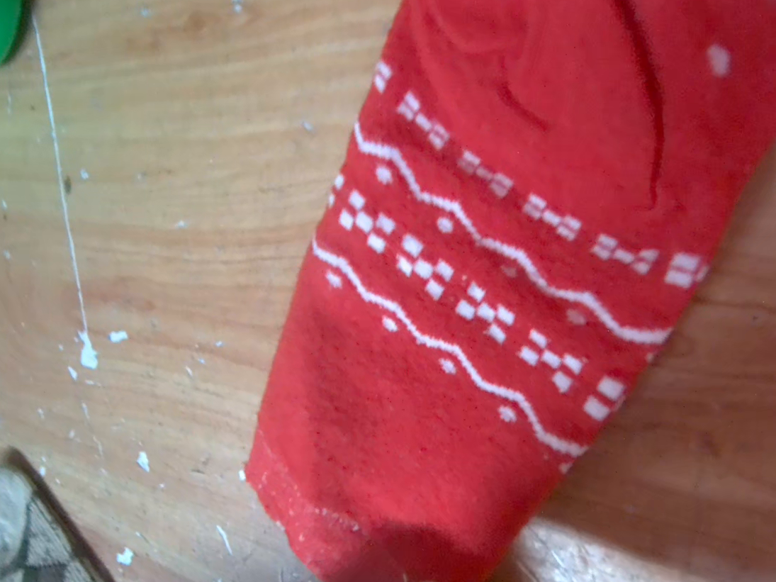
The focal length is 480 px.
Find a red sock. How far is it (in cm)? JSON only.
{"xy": [596, 72], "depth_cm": 8.5}
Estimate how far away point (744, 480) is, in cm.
9.5
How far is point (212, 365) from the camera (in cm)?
15.5
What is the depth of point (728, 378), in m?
0.094
